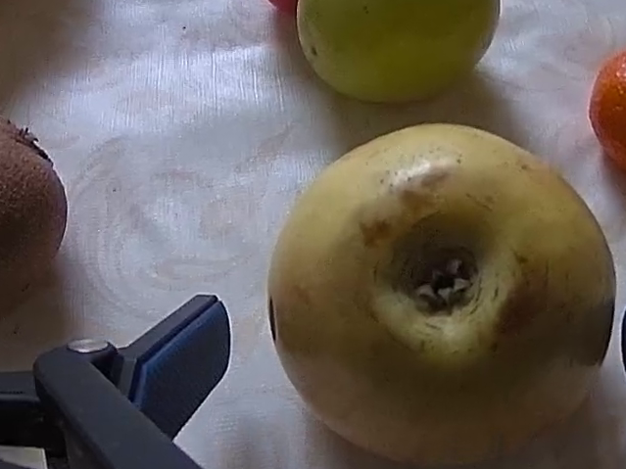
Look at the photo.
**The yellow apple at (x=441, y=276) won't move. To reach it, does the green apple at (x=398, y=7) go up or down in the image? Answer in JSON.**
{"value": "down"}

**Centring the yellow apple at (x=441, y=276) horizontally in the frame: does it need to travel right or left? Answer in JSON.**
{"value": "left"}

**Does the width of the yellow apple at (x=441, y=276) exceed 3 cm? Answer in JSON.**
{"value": true}

